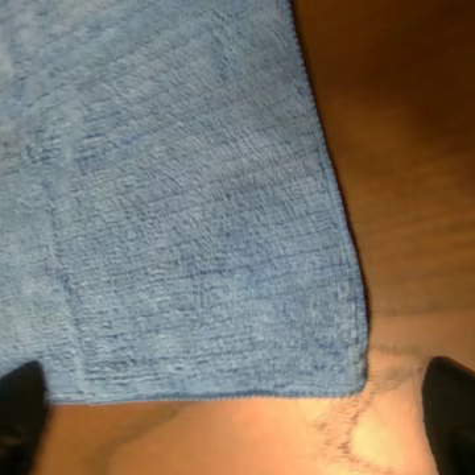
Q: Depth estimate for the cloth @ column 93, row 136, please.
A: 0.201 meters.
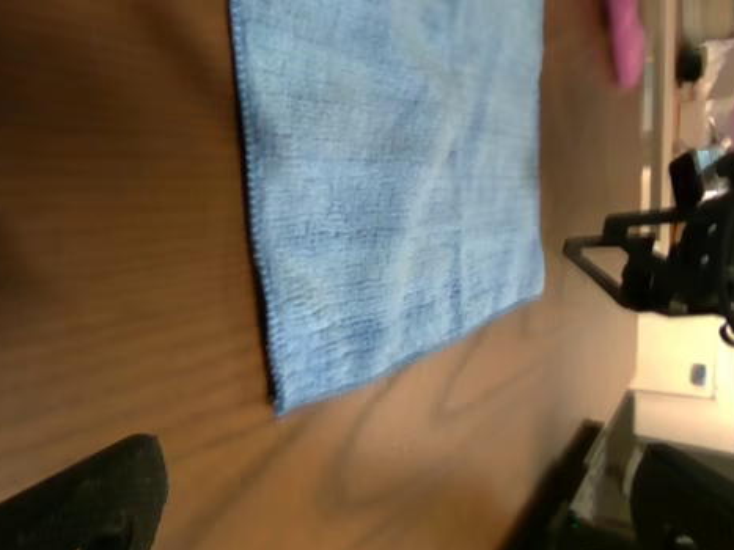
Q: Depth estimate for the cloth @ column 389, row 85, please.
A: 0.234 meters.
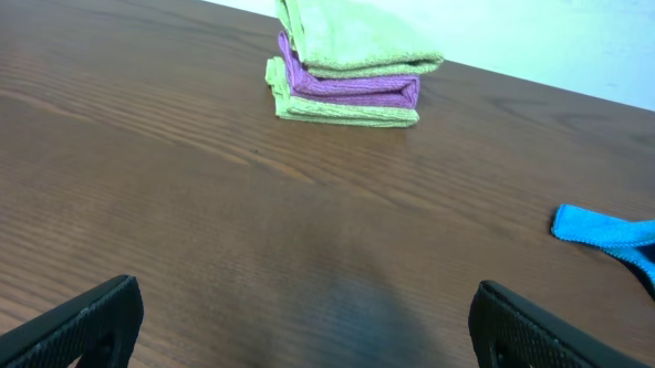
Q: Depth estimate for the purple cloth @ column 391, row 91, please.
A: 0.377 meters.
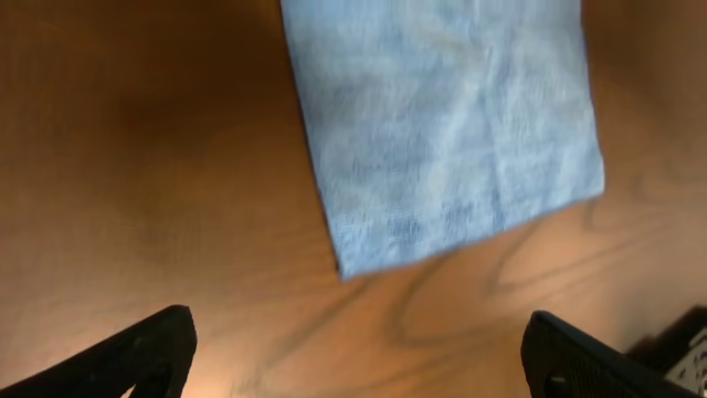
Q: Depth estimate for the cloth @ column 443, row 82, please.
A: 0.259 meters.
